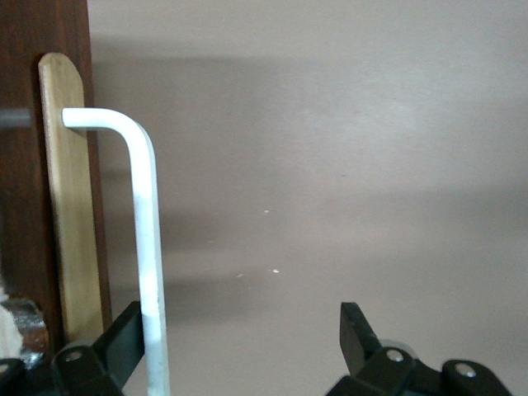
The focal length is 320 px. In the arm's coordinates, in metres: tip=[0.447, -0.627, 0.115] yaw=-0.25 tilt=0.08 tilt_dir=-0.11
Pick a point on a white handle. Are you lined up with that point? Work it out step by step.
White handle: at (83, 117)
Going straight down, the gripper lands at: (243, 260)
Offset right in the image ~ -0.064 m
Offset up in the image ~ 0.100 m
Image right, in the arm's axes = (cos(yaw), sin(yaw)) = (cos(-0.25), sin(-0.25)) = (0.969, -0.247)
Image up, in the arm's axes = (-sin(yaw), cos(yaw)) = (0.247, 0.969)
Move = offset right * image right + offset up * image up = -0.064 * (0.969, -0.247) + 0.100 * (0.247, 0.969) = (-0.037, 0.113) m
New position = tip + move = (0.447, -0.627) + (-0.037, 0.113) = (0.410, -0.514) m
Length of the move = sqrt((-0.037)**2 + 0.113**2) = 0.119 m
Lined up (within 0.02 m)? 0.119 >= 0.02, so no
